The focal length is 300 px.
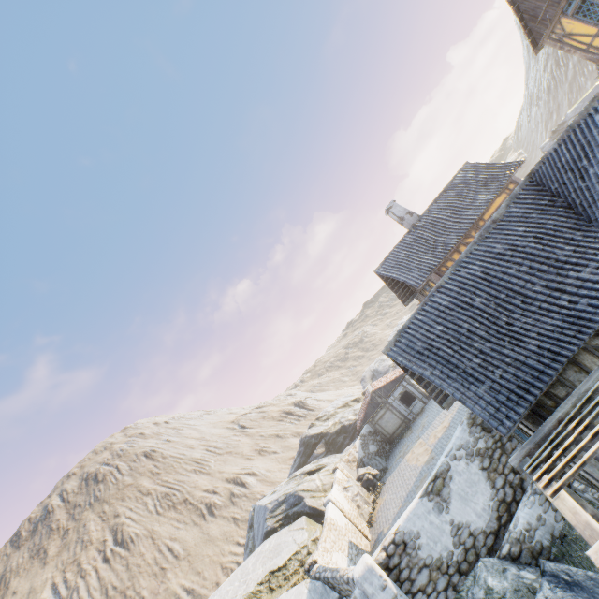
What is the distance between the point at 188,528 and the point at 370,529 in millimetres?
42648

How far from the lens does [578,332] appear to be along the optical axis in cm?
671

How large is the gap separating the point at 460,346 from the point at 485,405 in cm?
175

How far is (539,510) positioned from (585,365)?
14.4 ft

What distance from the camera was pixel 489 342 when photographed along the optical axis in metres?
7.95

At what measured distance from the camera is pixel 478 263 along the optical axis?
9391mm

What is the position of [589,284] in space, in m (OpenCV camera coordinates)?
(6.97, -0.37, 7.21)

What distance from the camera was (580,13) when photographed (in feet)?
44.2

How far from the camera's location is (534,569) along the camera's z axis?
7.39m

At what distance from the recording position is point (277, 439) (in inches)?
2530

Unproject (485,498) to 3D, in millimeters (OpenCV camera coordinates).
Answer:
(5573, 5966, 8984)

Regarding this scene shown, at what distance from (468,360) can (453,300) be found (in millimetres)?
2041

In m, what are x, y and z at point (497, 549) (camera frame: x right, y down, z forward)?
(5.59, 7.07, 8.46)

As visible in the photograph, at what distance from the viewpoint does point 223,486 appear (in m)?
53.7

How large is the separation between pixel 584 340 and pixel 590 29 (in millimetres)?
16669

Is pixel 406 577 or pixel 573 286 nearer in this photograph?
pixel 573 286

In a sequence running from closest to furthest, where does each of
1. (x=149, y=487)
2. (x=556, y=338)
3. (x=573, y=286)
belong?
(x=556, y=338)
(x=573, y=286)
(x=149, y=487)

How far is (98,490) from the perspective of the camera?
64.8 m

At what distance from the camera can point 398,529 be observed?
344 inches

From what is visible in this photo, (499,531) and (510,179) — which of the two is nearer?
(499,531)

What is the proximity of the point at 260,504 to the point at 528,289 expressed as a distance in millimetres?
28841

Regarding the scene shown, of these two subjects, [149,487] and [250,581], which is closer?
[250,581]

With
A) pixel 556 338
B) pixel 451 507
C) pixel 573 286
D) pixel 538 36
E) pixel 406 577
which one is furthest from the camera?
pixel 538 36
